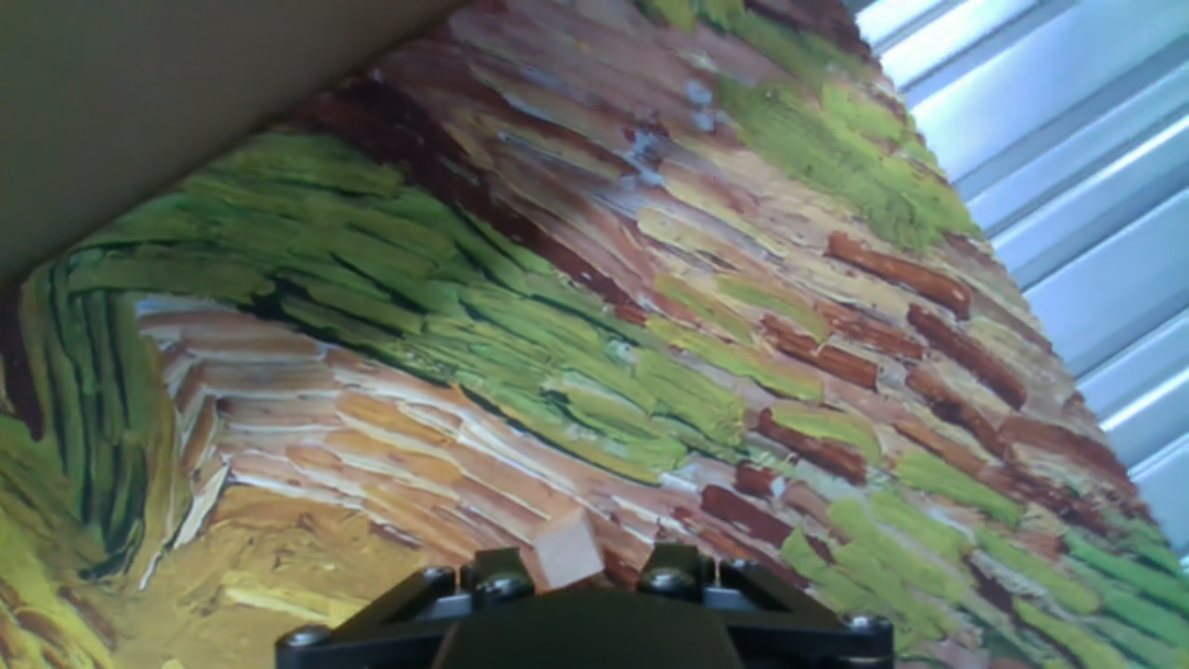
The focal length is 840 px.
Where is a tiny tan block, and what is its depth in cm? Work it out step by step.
Position in the image: (567, 549)
Opposite edges: (538, 559), (596, 537)
Apparent span = √((596 - 538)² + (559 - 537)²) = 62 px
Actual span ≈ 2.1 cm
Depth = focal length · actual span / apparent span = 840 · 2.1 / 62 = 28.5 cm
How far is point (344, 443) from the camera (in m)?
0.308
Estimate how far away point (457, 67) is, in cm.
30.7
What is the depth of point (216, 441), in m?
0.306
